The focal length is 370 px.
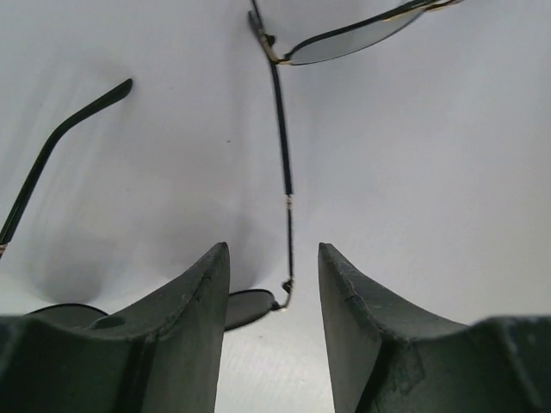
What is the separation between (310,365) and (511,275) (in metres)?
0.124

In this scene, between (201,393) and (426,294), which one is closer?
(201,393)

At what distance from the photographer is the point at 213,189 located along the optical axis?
200 mm

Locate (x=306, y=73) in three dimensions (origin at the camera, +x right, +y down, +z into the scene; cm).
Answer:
(1.6, -6.9, 19.3)

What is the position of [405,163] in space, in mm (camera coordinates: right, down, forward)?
(69, -23, 198)

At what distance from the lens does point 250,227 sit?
20.2 centimetres

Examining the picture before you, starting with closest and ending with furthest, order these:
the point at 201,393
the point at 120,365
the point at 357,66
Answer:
1. the point at 120,365
2. the point at 201,393
3. the point at 357,66

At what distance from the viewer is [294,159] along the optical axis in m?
0.198

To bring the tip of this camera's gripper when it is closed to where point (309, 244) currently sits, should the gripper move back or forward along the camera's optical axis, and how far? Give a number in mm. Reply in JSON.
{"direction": "forward", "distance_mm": 54}

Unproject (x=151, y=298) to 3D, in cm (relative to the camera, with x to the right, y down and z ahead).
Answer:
(-3.1, 2.3, 9.2)

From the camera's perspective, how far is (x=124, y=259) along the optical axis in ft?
0.668

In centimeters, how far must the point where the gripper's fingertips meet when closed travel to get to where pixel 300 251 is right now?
5.6

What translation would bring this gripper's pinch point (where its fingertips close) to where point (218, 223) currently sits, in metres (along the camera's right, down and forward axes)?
(-0.030, -0.009, 0.052)

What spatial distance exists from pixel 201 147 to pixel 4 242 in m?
0.120

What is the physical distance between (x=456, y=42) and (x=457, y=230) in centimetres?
9.9

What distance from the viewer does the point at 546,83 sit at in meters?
0.193

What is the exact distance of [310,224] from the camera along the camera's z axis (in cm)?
20.2

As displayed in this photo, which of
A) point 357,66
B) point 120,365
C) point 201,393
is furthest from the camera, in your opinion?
point 357,66

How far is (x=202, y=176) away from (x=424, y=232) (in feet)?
0.408

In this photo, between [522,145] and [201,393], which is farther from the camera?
[522,145]

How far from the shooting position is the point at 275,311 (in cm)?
20.7

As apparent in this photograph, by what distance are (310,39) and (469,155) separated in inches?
4.10

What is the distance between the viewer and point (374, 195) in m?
0.200

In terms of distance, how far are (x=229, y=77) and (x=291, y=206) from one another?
0.075 meters

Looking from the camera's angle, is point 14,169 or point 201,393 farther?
point 14,169

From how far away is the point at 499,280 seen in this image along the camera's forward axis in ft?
0.672

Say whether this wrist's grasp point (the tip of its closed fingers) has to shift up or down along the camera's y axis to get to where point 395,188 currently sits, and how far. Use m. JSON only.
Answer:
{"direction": "up", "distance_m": 0.028}
